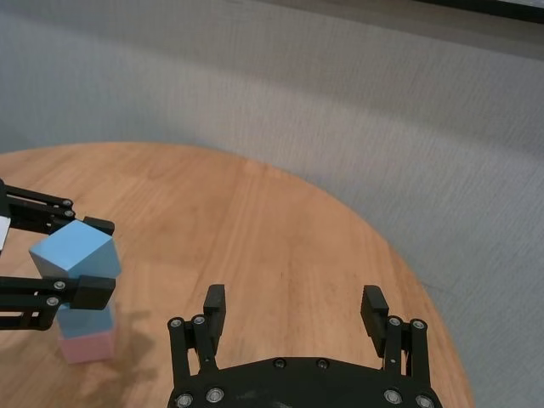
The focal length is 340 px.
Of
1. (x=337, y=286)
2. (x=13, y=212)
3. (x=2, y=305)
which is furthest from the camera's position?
(x=337, y=286)

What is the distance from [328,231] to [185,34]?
32.7 centimetres

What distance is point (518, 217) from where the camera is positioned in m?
0.411

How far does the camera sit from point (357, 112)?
0.422 metres

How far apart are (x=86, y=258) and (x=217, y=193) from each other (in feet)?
0.839

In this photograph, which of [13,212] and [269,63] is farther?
[269,63]

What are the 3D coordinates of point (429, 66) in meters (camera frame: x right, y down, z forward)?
(0.174, -0.154, 0.368)

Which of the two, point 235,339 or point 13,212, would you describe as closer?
point 13,212

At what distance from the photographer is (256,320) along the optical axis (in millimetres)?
282

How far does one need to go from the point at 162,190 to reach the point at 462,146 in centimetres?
36.6

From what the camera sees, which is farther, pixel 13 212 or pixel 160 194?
pixel 160 194

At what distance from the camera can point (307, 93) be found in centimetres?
43.3

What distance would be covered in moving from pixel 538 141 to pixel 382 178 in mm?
172

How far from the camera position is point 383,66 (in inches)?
15.16

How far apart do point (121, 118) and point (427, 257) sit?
541 mm

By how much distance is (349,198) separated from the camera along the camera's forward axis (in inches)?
19.13

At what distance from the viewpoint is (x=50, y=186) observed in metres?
0.389

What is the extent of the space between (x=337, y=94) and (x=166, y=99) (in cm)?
26.6

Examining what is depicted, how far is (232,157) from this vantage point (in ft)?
1.677

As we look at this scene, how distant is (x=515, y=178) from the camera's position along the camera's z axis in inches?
15.41

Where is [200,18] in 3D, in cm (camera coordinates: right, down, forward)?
(-9.4, -24.6, 43.5)

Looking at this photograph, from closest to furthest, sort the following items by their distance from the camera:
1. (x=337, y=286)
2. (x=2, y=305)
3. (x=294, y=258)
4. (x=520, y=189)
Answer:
1. (x=2, y=305)
2. (x=337, y=286)
3. (x=294, y=258)
4. (x=520, y=189)

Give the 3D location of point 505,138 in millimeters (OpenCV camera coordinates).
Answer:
(264, -76, 375)
